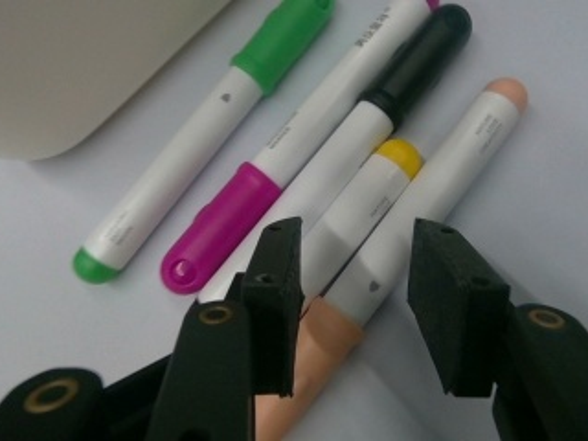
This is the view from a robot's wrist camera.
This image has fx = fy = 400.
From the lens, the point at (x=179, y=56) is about 0.166 meters away.
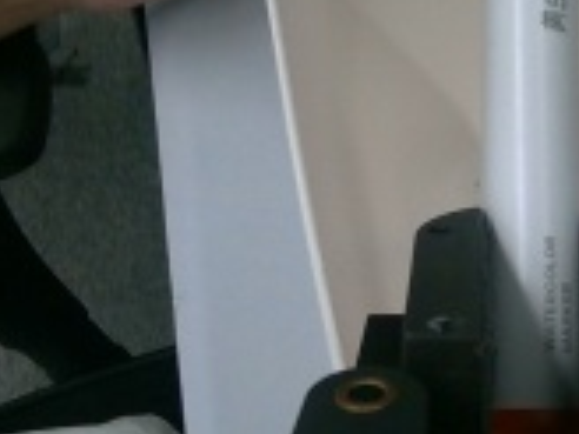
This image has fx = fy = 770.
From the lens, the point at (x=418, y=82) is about 0.269 meters away.
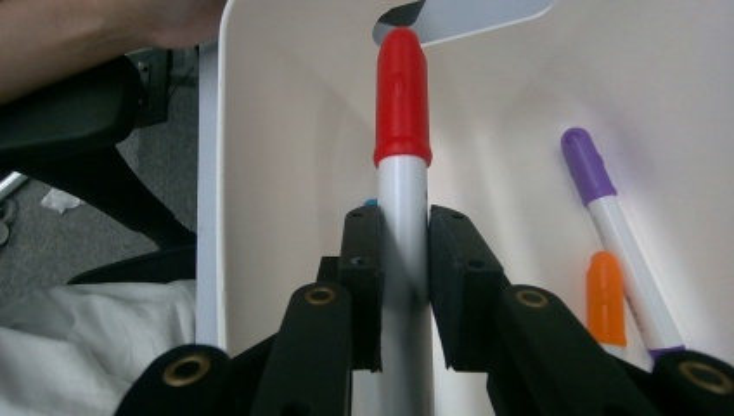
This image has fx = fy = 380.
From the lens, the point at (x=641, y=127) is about 0.195 meters away.
